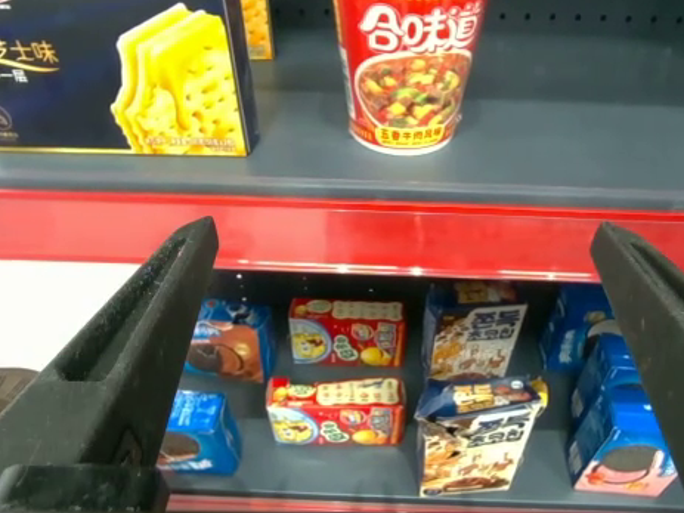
Input: From the camera, how far is the packets @ (367,405), in cm?
Output: 53.0 cm.
Input: Which is closer to where the photo was taken from, the spot at (448,111) or the spot at (594,345)?
Output: Closer: the spot at (448,111)
Input: What is the Euclidean distance between the spot at (87,40) and the packets @ (367,405), in cm?
Output: 41.9 cm
Input: Roughly how far is the spot at (398,328) from the spot at (173,89) in the actual scene, in cm?
Output: About 41.0 cm, straight-line.
Input: For this image, determine the depth of the spot at (173,89). Measure in cm.
Output: It's roughly 26.8 cm from the lens.
Input: The spot at (594,345) is how far from the spot at (114,249), in cm?
Output: Around 55.1 cm, point to point.
